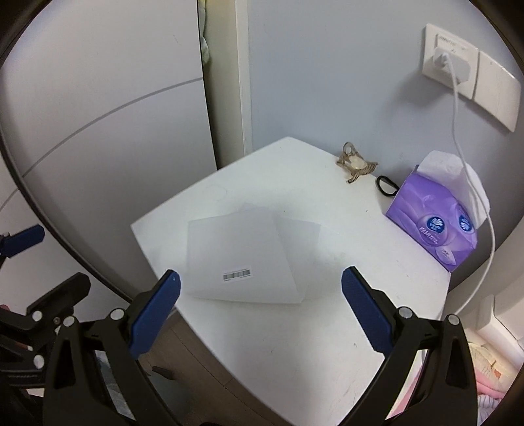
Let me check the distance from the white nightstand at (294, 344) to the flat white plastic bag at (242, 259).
approx 0.121 m
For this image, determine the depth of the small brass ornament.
The small brass ornament sits about 0.275 m away.
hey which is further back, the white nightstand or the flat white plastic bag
The more distant is the flat white plastic bag.
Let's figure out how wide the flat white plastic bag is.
Around 0.167 m across.
